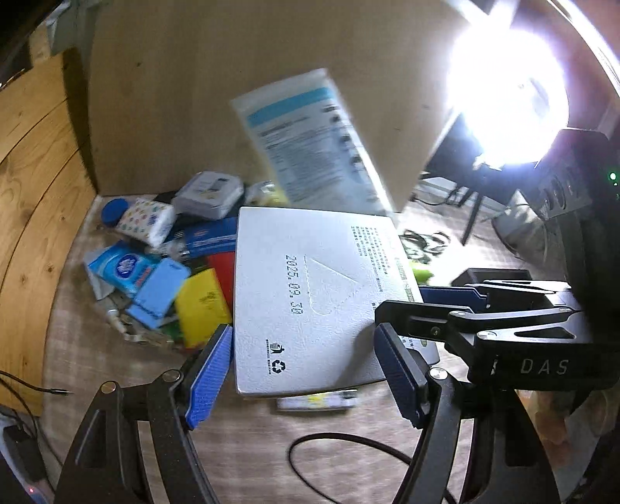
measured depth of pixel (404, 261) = 5.8 inches
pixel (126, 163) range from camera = 9.0 inches
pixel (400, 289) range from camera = 5.3 inches
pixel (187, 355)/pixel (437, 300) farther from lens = pixel (187, 355)
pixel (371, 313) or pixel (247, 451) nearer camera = pixel (371, 313)
